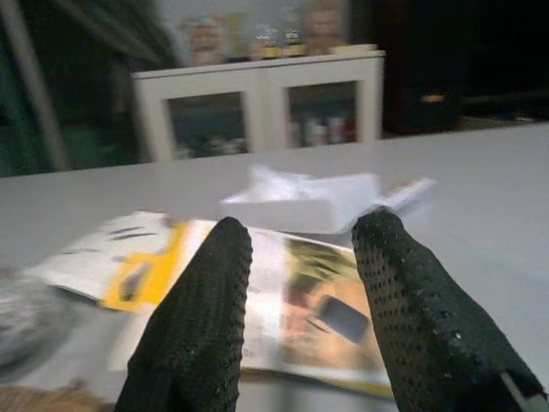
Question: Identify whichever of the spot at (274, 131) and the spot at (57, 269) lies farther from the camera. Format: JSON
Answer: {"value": "spot at (274, 131)"}

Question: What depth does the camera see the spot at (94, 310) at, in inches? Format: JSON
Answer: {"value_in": 10.4}

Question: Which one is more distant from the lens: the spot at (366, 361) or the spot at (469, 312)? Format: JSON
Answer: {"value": "spot at (366, 361)"}

